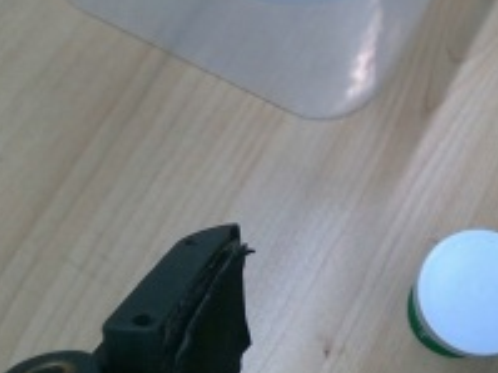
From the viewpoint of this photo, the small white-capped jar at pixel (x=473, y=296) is 15.9 cm away.
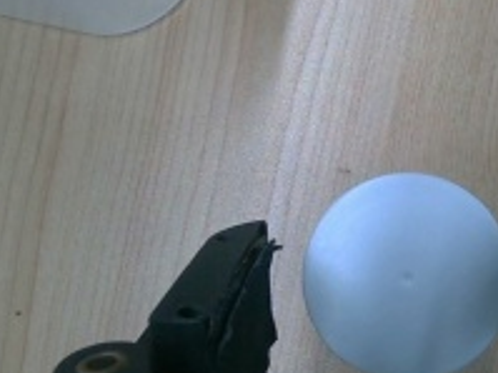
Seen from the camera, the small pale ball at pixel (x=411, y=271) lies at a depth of 9.8 cm.
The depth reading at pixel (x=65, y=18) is 17.5 cm.
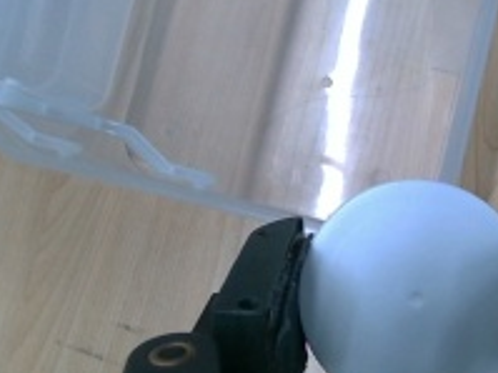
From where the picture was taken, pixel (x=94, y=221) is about 32.5 cm away.
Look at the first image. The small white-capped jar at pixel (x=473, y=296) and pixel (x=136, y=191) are 15.4 cm apart.
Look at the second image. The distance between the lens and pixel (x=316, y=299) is 10.2 cm.
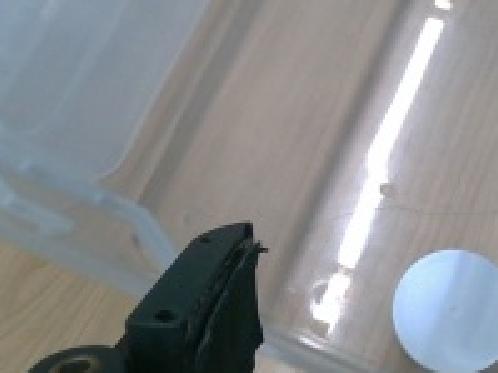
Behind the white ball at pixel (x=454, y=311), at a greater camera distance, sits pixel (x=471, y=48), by 4.0 cm.
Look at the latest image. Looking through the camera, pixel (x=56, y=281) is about 26.5 cm away.
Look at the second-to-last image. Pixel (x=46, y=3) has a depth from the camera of 35.0 cm.
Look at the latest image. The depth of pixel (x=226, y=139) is 26.6 cm.
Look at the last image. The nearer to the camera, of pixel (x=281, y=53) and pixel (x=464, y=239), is pixel (x=464, y=239).
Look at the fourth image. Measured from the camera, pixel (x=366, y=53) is 26.2 cm away.
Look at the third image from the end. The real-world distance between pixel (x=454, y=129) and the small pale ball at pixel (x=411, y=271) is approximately 6.5 cm.
